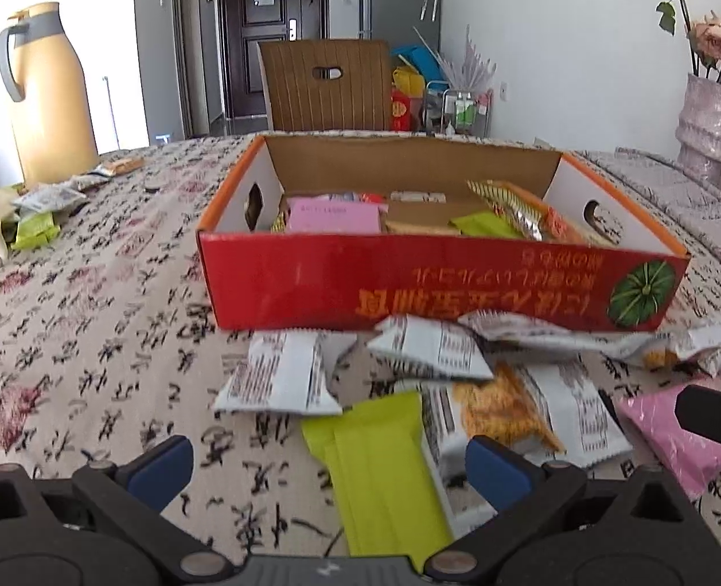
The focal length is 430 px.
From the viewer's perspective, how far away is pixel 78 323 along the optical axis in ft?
0.845

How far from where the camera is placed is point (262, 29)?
12.771 ft

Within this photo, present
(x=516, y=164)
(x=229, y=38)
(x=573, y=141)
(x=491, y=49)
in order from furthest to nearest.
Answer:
(x=229, y=38)
(x=491, y=49)
(x=573, y=141)
(x=516, y=164)

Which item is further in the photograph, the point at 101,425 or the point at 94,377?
the point at 94,377

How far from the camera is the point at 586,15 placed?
104.2cm

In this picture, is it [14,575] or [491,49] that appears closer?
[14,575]

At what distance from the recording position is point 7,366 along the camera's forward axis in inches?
8.51

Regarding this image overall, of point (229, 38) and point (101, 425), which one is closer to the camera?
point (101, 425)

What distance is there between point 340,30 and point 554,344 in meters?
4.724

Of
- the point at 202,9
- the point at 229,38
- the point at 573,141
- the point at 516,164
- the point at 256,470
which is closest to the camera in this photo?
the point at 256,470

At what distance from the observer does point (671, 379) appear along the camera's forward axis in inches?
9.16

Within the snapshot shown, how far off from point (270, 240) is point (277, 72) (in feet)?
3.461

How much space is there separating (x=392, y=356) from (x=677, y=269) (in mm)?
217

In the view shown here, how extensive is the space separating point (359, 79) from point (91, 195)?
0.917 m

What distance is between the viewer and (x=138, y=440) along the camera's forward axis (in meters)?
0.184

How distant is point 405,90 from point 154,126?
1647 millimetres

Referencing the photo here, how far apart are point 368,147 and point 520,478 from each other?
0.369 metres

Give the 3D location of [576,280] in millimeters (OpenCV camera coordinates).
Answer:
(133, -10, 241)

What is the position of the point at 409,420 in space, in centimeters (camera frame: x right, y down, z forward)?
(2.2, 5.6, 18.3)

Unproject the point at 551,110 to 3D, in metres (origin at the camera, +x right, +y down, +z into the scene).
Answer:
(0.720, -0.696, 1.398)

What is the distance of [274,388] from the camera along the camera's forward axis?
198 millimetres

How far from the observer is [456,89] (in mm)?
2227

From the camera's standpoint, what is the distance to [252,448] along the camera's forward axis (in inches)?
7.37
